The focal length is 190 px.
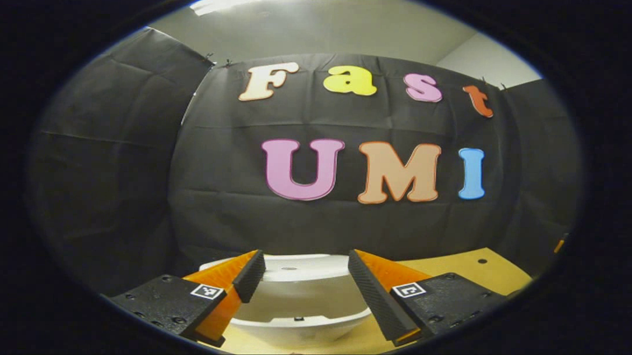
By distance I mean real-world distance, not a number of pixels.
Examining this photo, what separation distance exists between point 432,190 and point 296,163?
1.866ft

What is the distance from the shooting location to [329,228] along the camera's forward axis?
2.312 feet

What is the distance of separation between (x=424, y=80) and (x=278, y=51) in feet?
5.419

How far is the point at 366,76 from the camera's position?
2.388 feet

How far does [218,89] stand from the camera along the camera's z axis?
742 millimetres

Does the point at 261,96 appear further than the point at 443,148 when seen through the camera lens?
Yes

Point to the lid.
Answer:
(306,270)

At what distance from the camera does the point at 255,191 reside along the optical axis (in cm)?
70.6

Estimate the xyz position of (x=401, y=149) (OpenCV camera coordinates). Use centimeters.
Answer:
(33.3, -12.2, 65.5)

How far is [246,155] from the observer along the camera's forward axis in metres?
0.714

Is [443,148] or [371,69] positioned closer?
[443,148]

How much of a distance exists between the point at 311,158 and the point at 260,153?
208 millimetres

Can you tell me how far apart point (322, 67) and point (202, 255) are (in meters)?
1.184

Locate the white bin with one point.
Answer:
(300,316)

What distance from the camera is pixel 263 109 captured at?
0.730 metres

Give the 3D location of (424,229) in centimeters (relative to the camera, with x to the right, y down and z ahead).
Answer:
(46.9, 24.8, 66.2)

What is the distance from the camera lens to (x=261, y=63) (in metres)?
0.781

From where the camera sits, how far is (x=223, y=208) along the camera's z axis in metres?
0.693
